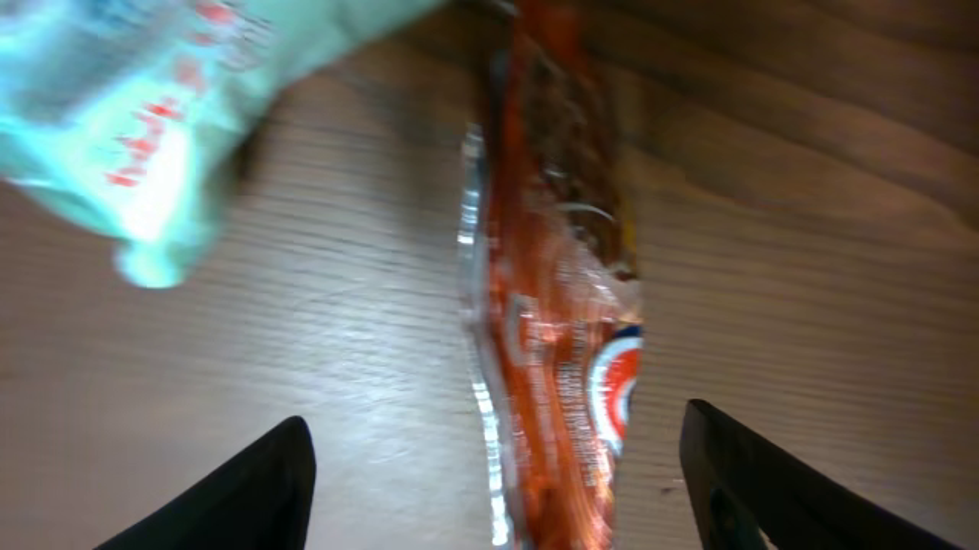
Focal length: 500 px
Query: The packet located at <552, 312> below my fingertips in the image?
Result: no
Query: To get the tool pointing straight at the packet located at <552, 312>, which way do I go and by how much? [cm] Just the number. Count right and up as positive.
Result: 1.5, 1.6
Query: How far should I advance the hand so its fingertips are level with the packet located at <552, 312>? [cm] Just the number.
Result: 2.7
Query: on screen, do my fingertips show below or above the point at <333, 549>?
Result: above
